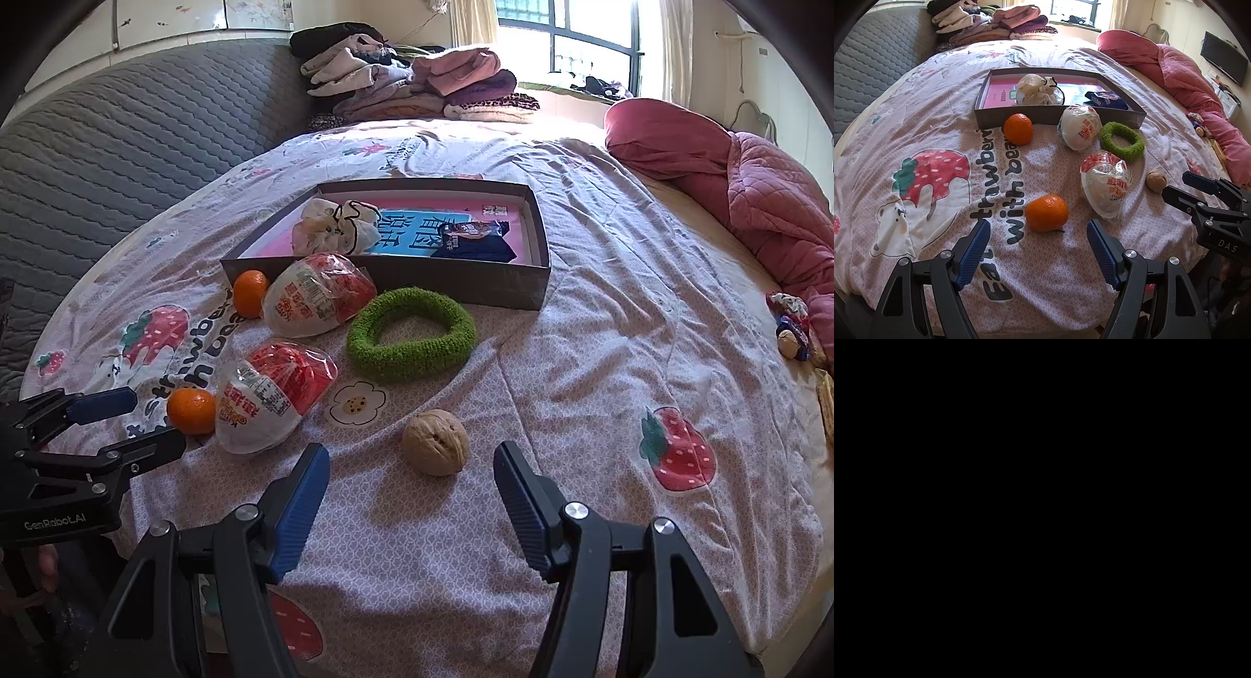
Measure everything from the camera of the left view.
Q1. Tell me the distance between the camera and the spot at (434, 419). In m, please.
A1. 0.153 m.

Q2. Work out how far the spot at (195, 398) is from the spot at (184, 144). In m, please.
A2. 0.960 m.

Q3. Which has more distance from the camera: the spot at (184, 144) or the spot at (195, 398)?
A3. The spot at (184, 144).

